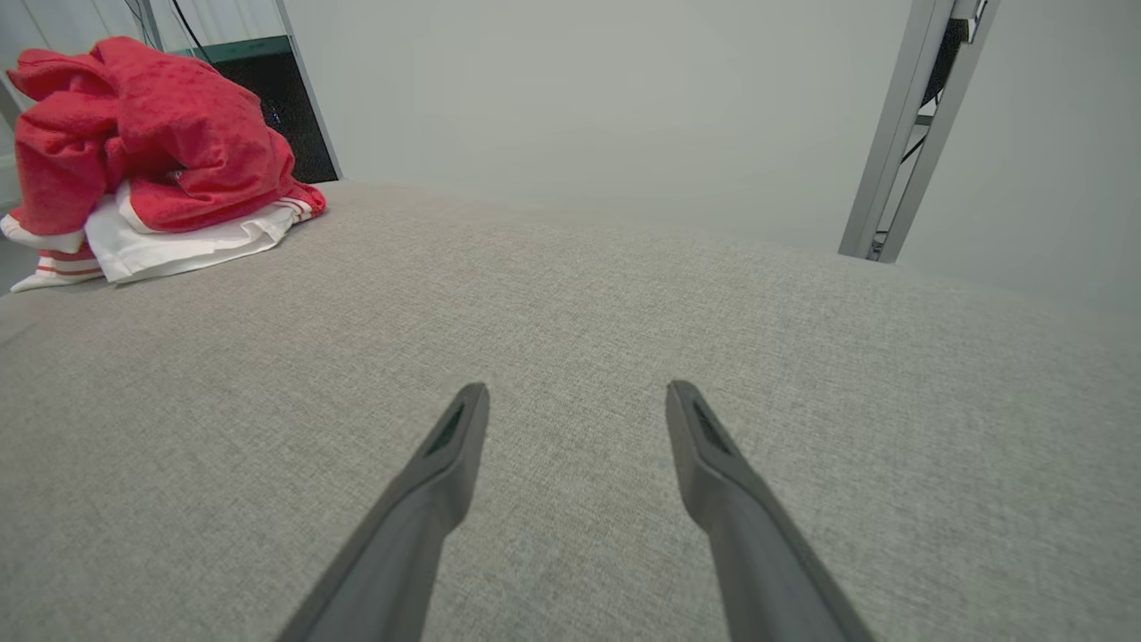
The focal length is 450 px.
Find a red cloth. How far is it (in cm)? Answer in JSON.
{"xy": [140, 119], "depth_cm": 26.8}
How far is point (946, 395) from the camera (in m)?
0.166
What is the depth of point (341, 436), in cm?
16.7
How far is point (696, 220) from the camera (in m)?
0.585
